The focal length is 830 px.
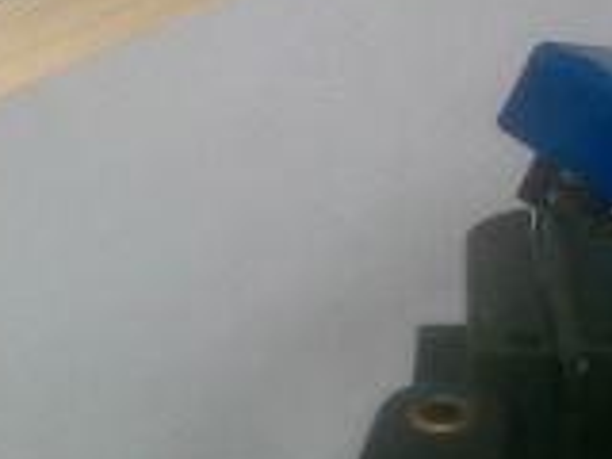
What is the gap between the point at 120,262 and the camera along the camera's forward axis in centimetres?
22.1

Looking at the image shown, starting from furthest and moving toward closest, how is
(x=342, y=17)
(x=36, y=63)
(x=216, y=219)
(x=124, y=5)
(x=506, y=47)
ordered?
(x=124, y=5) → (x=36, y=63) → (x=342, y=17) → (x=506, y=47) → (x=216, y=219)

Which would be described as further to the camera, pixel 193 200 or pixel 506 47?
pixel 506 47

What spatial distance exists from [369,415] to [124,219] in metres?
0.091

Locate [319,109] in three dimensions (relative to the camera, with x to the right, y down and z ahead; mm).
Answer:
(5, -36, 254)

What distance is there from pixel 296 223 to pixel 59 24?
0.174 meters

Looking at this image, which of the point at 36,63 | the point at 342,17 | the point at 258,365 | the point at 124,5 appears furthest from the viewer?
the point at 124,5

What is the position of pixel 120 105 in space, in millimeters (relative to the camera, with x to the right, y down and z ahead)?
(-55, -38, 268)

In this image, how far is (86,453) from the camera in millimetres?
184

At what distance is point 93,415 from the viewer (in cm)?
19.0

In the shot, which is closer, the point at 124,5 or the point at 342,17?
the point at 342,17

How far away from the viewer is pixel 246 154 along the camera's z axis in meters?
0.244

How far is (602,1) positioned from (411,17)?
67 millimetres

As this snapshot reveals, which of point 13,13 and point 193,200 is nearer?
point 193,200

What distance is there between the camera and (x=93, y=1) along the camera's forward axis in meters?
0.357

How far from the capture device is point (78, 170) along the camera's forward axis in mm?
248

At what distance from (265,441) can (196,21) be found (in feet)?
0.554

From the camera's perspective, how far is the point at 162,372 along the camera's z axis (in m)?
0.195

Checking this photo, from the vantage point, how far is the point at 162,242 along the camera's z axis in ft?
0.734

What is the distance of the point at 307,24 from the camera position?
0.287 meters

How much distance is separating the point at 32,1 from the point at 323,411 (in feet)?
0.823

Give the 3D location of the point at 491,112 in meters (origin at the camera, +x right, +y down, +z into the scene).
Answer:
(0.056, -0.035, 0.244)

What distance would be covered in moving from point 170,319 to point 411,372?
0.060m
